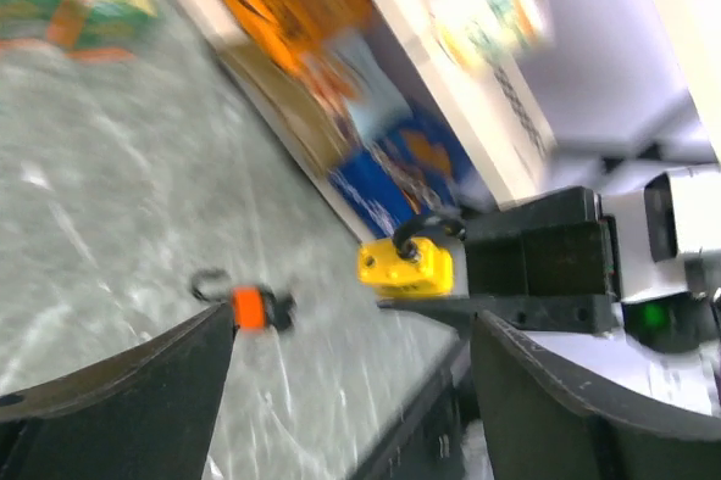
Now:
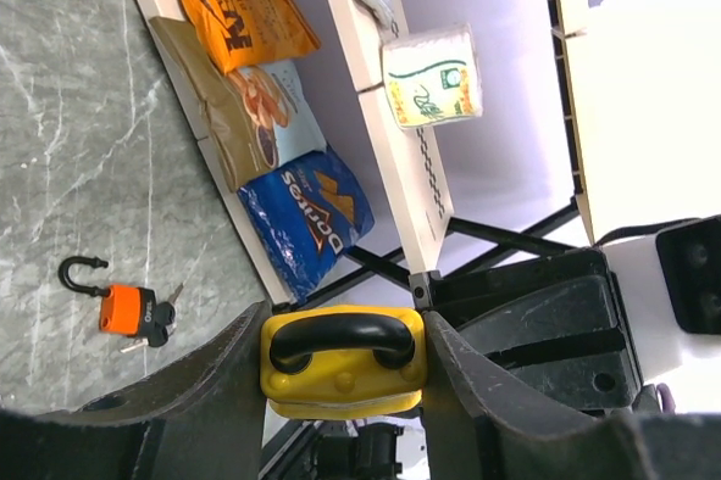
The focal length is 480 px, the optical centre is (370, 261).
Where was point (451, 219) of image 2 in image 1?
[556, 142]
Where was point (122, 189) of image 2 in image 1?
[224, 203]
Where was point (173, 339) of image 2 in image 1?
[298, 322]
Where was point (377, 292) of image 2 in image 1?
hidden
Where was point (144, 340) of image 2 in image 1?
[272, 328]
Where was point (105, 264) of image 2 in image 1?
[225, 272]
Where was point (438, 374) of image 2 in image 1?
on the gripper
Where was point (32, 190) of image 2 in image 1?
[154, 227]
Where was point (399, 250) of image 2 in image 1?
hidden
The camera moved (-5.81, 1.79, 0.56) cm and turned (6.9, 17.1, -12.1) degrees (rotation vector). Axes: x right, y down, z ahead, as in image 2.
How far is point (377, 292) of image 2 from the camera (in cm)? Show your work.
In image 1: hidden, so can't triangulate
Depth by eye ≈ 92.4 cm
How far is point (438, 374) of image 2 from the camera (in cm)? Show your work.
In image 1: it moves with the camera, so can't triangulate
Depth by eye ≈ 10.2 cm
